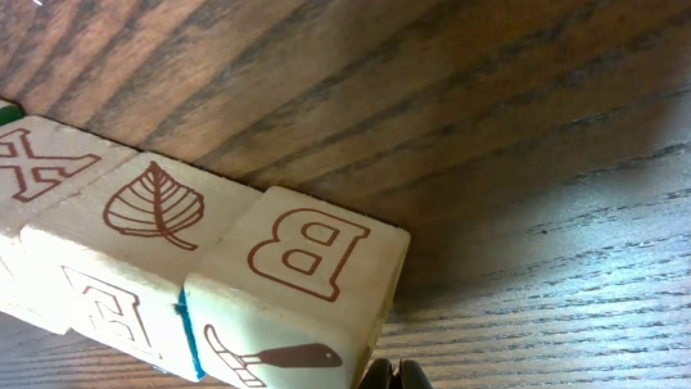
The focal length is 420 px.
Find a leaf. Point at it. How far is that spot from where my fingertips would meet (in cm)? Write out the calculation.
Where the fingertips would meet: pixel (392, 382), depth ≈ 9.5 cm
Leaf: pixel (156, 206), depth ≈ 8.0 cm
Ahead = object depth - fingertip depth = 8.0 - 9.5 = -1.5 cm
Right of the fingertips ≈ -4.6 cm
Down from the fingertips ≈ -3.9 cm
Distance = sqrt(ahead^2 + right^2 + down^2) = sqrt((-1.5)^2 + (-4.6)^2 + (-3.9)^2) = 6.2 cm
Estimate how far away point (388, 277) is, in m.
0.075
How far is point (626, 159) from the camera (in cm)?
6.5
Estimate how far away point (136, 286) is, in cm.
7.0
